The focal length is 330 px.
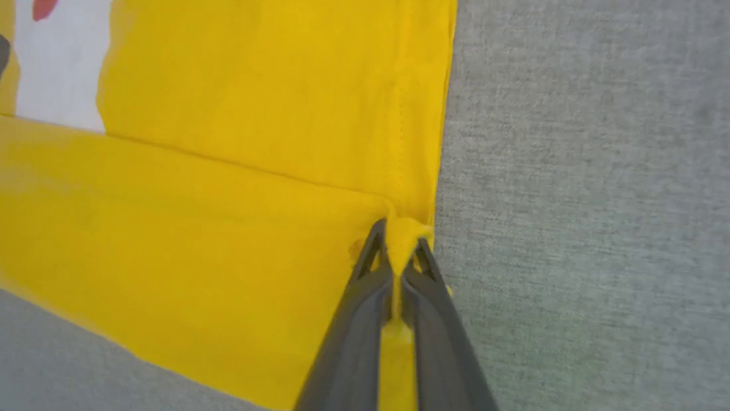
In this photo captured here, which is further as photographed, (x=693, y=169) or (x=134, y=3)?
(x=134, y=3)

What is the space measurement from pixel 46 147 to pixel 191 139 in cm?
8.6

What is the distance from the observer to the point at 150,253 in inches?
5.62

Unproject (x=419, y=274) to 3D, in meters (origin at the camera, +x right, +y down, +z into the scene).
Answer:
(0.014, 0.017, 0.082)

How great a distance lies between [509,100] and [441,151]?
0.03 metres

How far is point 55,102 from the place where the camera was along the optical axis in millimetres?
155

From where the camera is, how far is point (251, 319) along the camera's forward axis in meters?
0.13

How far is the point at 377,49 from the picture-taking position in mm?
101

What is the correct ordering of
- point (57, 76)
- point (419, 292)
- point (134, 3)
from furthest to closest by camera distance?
point (57, 76) → point (134, 3) → point (419, 292)

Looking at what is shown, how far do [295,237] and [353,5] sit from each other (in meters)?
0.08

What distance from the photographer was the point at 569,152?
0.295 ft

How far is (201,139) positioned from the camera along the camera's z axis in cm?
12.7

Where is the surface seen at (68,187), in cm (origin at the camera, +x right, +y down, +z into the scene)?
(-13.5, -0.8, 15.4)

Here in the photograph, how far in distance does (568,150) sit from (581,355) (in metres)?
0.06

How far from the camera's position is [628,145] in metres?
0.09

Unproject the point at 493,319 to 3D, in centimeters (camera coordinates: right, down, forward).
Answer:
(4.0, 3.6, 10.1)

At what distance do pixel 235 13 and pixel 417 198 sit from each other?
0.302ft

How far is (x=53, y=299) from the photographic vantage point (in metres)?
0.17

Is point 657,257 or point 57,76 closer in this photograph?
point 657,257

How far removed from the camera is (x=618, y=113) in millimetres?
85

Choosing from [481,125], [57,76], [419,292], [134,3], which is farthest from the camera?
[57,76]

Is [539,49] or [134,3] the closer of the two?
[539,49]

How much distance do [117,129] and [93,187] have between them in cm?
3.0
